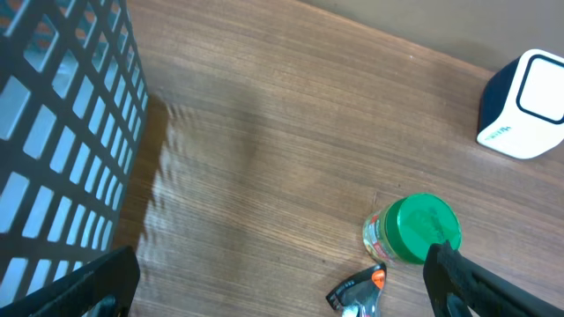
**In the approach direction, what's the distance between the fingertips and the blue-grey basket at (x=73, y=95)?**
9.8 centimetres

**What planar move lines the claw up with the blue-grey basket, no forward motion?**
Left: 12.4 centimetres; up: 3.2 centimetres

